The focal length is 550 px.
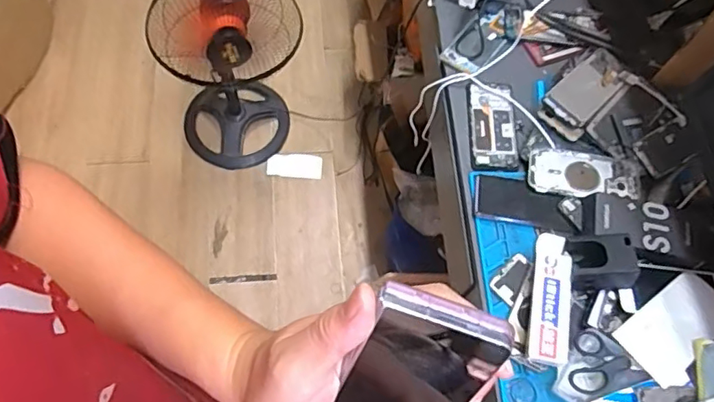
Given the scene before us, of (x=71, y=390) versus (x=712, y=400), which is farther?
(x=712, y=400)

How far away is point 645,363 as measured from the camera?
0.686 meters

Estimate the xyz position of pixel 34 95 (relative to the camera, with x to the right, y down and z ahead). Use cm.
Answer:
(-98.5, -32.4, 165.0)

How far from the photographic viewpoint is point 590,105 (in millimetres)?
856

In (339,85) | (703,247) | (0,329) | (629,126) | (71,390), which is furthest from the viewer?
(339,85)

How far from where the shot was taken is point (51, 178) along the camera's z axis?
0.376 meters

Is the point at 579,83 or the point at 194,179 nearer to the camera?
the point at 579,83

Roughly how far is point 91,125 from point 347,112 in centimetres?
78.4

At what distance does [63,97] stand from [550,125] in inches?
57.82

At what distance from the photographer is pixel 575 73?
87.9 cm

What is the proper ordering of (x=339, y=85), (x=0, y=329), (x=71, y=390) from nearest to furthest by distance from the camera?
(x=0, y=329) < (x=71, y=390) < (x=339, y=85)

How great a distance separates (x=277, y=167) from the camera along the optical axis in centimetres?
165.8

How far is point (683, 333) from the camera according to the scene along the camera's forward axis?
2.331ft

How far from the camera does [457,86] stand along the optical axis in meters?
0.903

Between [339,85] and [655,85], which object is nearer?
[655,85]

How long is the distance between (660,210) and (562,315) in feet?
0.713

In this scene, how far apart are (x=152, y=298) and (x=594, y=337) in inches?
23.04

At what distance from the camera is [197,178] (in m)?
1.625

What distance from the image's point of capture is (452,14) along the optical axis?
96.8cm

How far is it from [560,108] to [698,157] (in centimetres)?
22.5

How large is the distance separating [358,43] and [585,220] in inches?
38.69

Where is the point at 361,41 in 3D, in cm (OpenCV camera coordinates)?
(1.2, -45.7, 157.2)

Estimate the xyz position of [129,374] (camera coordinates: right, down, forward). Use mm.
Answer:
(-126, 96, 297)
